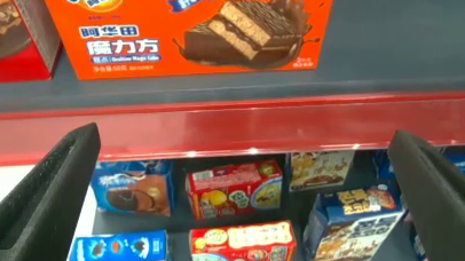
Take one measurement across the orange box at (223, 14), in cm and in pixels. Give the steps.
Actual size ~ 17.2 cm
Edge pixels: (52, 14), (329, 14)
Size in the image = 329 - 52 = 277 px
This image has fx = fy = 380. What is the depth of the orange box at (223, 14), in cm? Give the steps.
Distance = focal length * actual size / size in the image = 380 * 17.2 / 277 = 23.6 cm
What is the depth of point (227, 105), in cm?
26.1
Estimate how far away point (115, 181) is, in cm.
62.5
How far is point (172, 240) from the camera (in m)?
0.643
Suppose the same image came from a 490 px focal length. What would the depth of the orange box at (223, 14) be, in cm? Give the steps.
Distance = focal length * actual size / size in the image = 490 * 17.2 / 277 = 30.4 cm
